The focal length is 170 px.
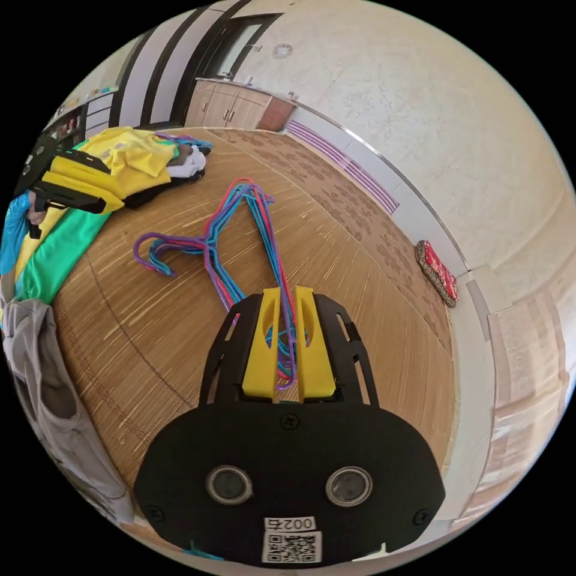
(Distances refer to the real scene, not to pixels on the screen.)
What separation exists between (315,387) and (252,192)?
50.3 cm

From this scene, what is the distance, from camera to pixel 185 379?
205 millimetres

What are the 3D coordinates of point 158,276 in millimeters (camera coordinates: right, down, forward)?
(-238, -25, 249)

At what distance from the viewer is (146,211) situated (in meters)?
0.283

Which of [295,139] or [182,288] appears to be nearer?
[182,288]

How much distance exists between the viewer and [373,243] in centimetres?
80.6

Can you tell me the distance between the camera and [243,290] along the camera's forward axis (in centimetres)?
32.3

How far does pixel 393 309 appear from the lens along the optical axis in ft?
1.944

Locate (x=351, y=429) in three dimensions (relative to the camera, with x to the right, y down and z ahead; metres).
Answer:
(0.020, 0.045, 0.041)

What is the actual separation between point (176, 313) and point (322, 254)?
0.428m

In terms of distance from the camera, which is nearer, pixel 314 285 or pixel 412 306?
pixel 314 285

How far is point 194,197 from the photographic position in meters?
0.373

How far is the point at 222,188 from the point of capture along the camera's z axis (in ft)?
1.457

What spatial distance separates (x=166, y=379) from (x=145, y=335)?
7.6 cm

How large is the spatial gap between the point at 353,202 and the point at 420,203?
2.853 feet

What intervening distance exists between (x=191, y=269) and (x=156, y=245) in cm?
8.2

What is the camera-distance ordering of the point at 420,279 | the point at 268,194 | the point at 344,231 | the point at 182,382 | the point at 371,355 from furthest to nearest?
the point at 420,279, the point at 344,231, the point at 268,194, the point at 371,355, the point at 182,382

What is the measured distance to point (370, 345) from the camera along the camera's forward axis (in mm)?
433

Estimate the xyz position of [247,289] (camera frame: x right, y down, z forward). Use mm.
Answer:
(-84, -3, 329)

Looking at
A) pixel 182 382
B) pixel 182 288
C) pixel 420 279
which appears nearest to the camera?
pixel 182 382

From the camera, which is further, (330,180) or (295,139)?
(295,139)

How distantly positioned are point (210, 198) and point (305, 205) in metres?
0.376

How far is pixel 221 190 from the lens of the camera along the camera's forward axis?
43.8 centimetres
